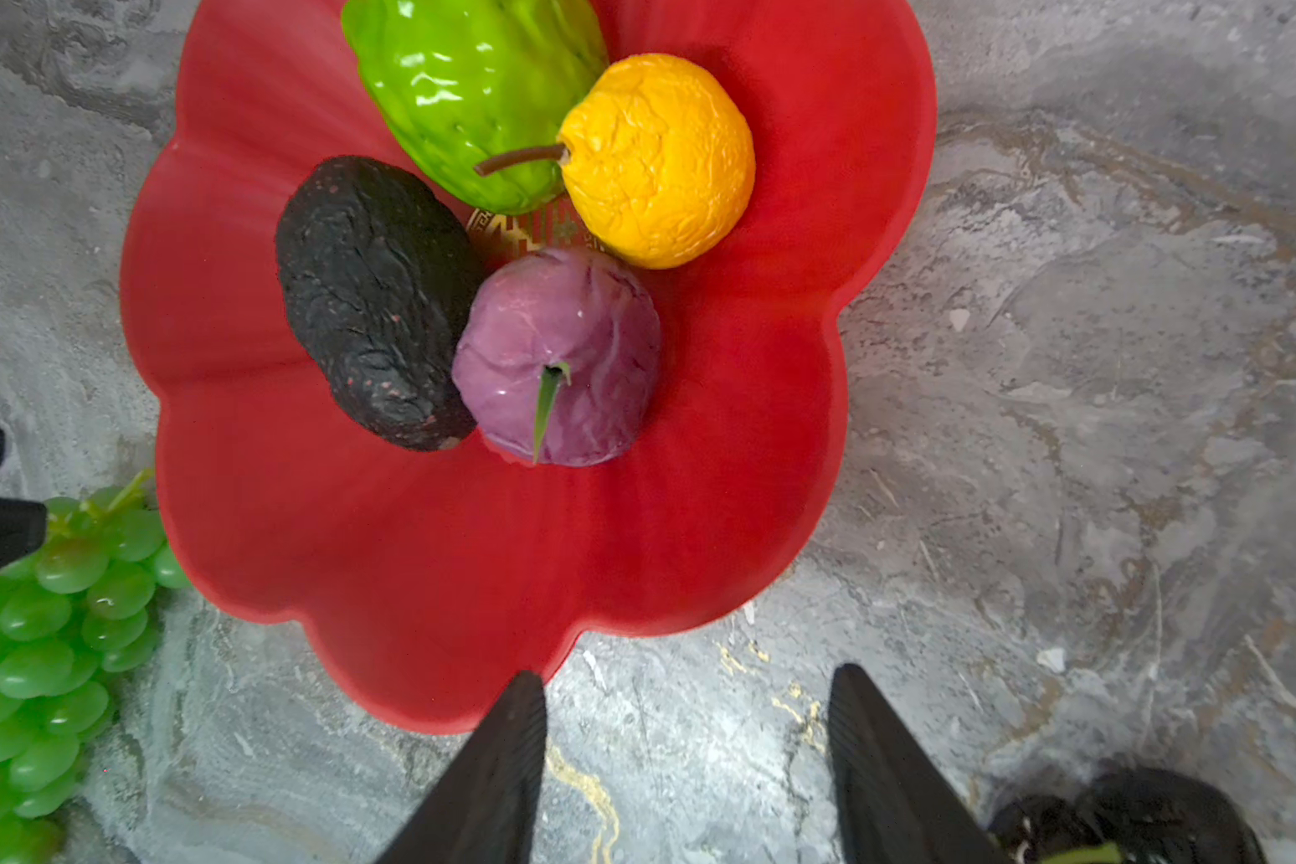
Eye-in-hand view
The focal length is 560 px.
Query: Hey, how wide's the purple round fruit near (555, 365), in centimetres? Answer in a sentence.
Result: Measured across, the purple round fruit near (555, 365) comes to 5.0 cm.
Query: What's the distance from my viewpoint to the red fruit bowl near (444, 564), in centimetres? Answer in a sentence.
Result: Measured from the camera, the red fruit bowl near (444, 564) is 16.9 cm away.
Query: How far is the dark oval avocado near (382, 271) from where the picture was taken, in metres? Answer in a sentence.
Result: The dark oval avocado near (382, 271) has a depth from the camera of 0.158 m.
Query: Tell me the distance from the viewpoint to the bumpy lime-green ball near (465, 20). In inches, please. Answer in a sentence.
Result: Seen from the camera, the bumpy lime-green ball near (465, 20) lies at a depth of 5.4 in.
